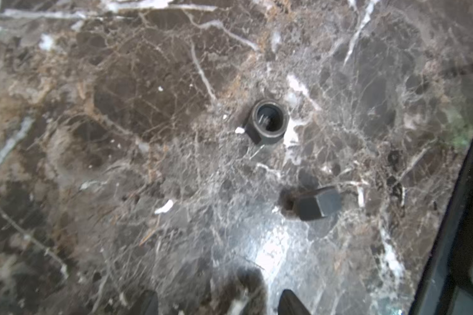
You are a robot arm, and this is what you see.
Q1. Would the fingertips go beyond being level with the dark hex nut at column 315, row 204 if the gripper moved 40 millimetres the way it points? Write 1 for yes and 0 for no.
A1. 1

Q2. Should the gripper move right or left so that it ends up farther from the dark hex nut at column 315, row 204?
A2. left

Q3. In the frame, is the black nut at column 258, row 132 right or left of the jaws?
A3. right

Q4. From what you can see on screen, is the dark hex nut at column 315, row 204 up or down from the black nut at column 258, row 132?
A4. down

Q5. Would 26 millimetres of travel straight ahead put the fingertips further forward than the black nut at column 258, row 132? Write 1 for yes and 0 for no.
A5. 0

